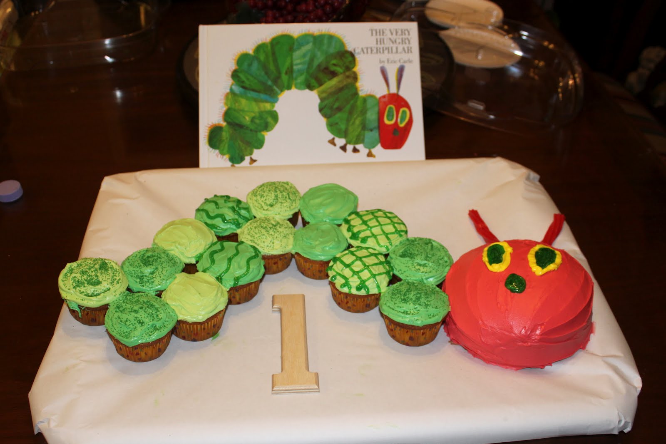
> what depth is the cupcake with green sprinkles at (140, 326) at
99.0cm
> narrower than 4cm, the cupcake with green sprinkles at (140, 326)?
Nope
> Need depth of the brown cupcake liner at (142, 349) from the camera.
99.5cm
